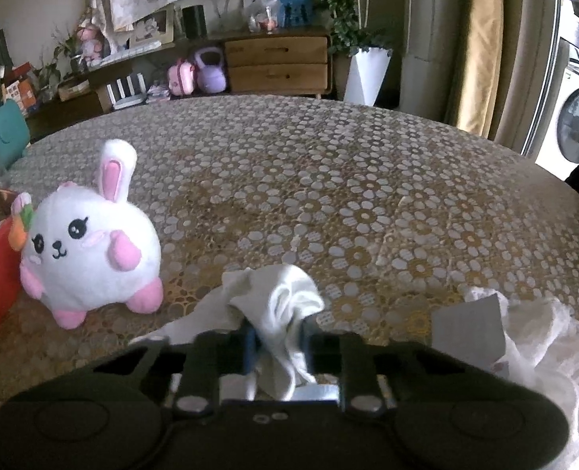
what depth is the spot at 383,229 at approximately 23.7 cm
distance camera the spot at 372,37 approximately 118.6 cm
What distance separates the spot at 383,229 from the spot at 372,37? approximately 140.3 cm
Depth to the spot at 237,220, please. approximately 25.1 cm
